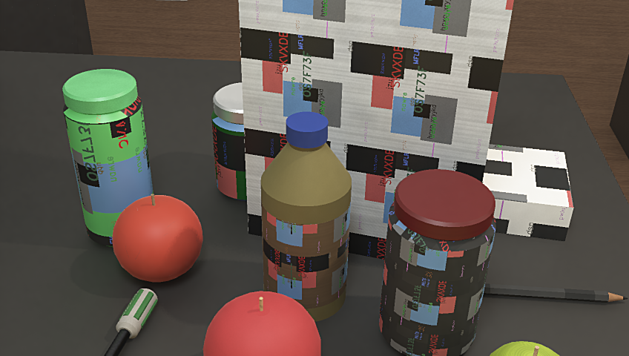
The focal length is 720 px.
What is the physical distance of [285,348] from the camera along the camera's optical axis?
46.4cm

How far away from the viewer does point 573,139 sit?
82.4 cm

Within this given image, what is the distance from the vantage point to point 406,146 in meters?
0.572

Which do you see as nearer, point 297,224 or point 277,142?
point 297,224

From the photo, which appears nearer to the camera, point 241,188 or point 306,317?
point 306,317

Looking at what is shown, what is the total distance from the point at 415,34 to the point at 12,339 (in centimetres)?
37.9

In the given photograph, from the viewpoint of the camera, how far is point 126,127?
1.920 feet

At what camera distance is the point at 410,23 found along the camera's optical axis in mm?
518

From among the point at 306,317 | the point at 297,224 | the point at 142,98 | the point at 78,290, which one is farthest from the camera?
the point at 142,98

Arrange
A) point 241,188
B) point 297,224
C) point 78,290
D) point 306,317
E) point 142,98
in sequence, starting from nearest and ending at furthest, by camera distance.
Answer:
point 306,317 < point 297,224 < point 78,290 < point 241,188 < point 142,98

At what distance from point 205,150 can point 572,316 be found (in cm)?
41.0

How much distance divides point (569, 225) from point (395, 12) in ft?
0.981

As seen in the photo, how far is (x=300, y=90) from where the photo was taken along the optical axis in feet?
1.876

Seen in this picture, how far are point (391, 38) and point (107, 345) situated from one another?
313 millimetres

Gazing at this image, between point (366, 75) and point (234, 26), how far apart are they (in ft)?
7.325

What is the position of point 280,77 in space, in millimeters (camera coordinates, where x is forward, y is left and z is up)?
(571, 27, 79)

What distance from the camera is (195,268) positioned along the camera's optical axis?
24.62 inches

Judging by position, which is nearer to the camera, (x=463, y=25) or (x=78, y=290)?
(x=463, y=25)

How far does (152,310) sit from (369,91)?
0.790 feet

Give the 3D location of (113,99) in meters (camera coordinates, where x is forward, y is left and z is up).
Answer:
(0.569, 0.158, 0.062)

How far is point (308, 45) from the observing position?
54.9cm

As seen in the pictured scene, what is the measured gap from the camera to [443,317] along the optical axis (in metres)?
0.509

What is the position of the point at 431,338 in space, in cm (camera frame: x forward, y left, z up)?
(52.1, -8.4, -11.6)
